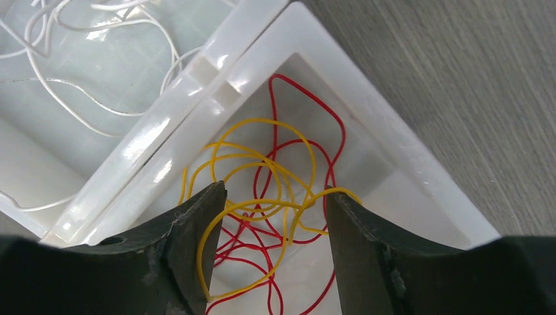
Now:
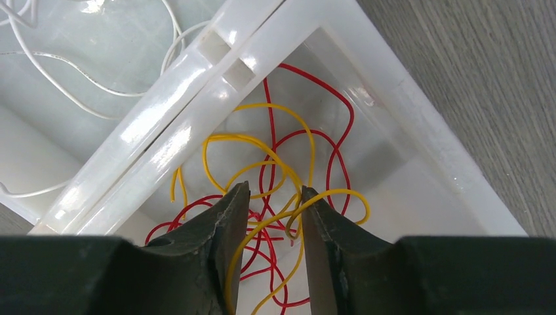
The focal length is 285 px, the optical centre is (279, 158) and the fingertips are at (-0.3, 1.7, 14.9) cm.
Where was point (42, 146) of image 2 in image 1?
[50, 163]
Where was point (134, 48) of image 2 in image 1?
[136, 72]
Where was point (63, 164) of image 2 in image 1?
[69, 180]
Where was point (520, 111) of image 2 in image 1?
[498, 120]
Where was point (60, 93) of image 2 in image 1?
[69, 114]
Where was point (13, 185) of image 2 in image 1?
[22, 199]
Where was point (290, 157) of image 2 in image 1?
[286, 166]
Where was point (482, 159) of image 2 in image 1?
[466, 166]
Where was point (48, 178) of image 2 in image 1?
[55, 193]
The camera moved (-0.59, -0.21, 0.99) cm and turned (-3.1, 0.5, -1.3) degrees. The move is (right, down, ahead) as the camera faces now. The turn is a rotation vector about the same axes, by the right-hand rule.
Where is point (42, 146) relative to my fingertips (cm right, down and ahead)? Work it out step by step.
Same point in image 1: (50, 163)
Lens distortion: small
With the camera's turn undone = (50, 163) rotated by (3.1, -0.5, 1.3) degrees = (46, 142)
Parallax in x = 46 − 42 = 4 px, too small to triangulate
Depth by eye ≈ 16.1 cm
Right of the camera ≈ -13.6 cm
Down from the camera ≈ -0.7 cm
From the fingertips = (right, down, depth) − fingertips = (-13.6, -0.7, 16.1) − (-0.3, 1.7, 14.9) = (-13.3, -2.4, 1.2) cm
If I closed now, would that point be between the fingertips? no
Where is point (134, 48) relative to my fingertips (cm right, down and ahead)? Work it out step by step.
Same point in image 1: (136, 72)
Lens distortion: small
With the camera's turn undone = (136, 72) rotated by (3.1, -0.5, 1.3) degrees = (132, 51)
Parallax in y = 51 − 48 = 3 px, too small to triangulate
Depth by eye ≈ 14.8 cm
Right of the camera = (x − centre x) × depth ÷ focal length = (134 − 279) × 14.8 ÷ 285 = -7.5 cm
Down from the camera = (y − centre y) × depth ÷ focal length = (48 − 158) × 14.8 ÷ 285 = -5.7 cm
From the fingertips = (right, down, depth) − fingertips = (-7.5, -5.7, 14.8) − (-0.3, 1.7, 14.9) = (-7.2, -7.4, -0.1) cm
If I closed now, would that point be between the fingertips? no
